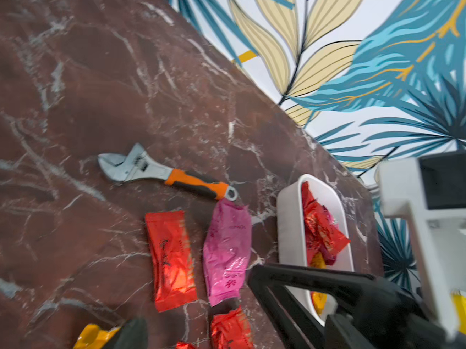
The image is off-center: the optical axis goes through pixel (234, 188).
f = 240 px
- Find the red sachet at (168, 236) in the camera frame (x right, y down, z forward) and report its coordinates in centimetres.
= [-8.2, 5.4, 29.6]
